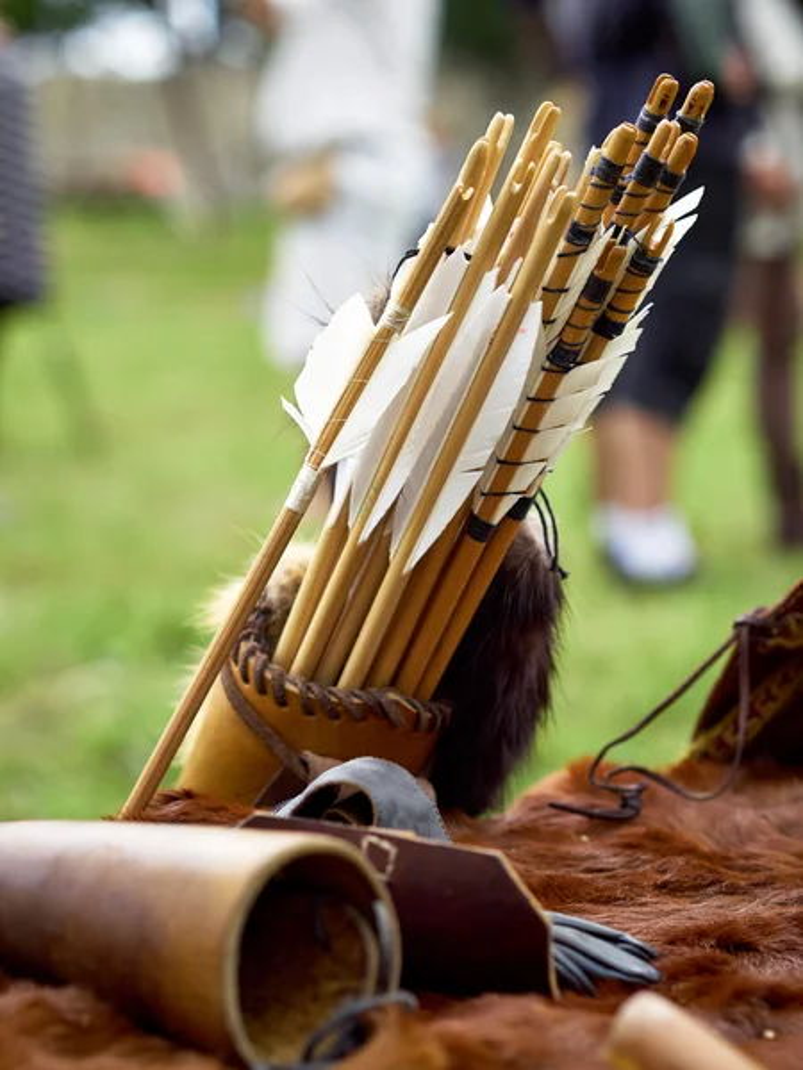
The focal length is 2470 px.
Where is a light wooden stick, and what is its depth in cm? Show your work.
Location: (298, 494)
Opposite edges: (127, 815), (486, 147)
Span in pixels = sqrt((486 - 127)**2 + (815 - 147)**2) = 758 px
Actual span ~ 37.6 cm
Distance from the camera = focal length * actual span / span in pixels = 2470 * 37.6 / 758 = 122.5 cm
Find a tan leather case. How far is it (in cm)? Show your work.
Location: (300, 730)
Opposite edges: (190, 749), (443, 721)
Span in pixels = sqrt((443 - 190)**2 + (749 - 721)**2) = 255 px
Actual span ~ 13.3 cm
Distance from the camera = focal length * actual span / span in pixels = 2470 * 13.3 / 255 = 128.8 cm
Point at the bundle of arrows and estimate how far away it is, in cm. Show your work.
Location: (461, 396)
Opposite edges: (140, 808), (664, 75)
Span in pixels = sqrt((664 - 140)**2 + (808 - 75)**2) = 901 px
Actual span ~ 44.8 cm
Distance from the camera = focal length * actual span / span in pixels = 2470 * 44.8 / 901 = 122.8 cm
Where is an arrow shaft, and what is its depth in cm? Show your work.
Location: (455, 441)
Opposite edges: (348, 683), (566, 195)
Span in pixels = sqrt((566 - 348)**2 + (683 - 195)**2) = 534 px
Actual span ~ 26.5 cm
Distance from the camera = focal length * actual span / span in pixels = 2470 * 26.5 / 534 = 122.6 cm
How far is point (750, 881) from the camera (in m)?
1.274
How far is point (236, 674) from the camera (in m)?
1.304
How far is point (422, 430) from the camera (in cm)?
123.3
